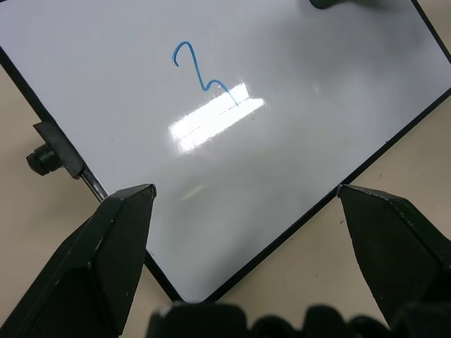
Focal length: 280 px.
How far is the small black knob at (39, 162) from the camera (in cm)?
12.6
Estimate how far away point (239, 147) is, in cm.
17.0
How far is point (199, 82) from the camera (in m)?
0.168
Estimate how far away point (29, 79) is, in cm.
14.2
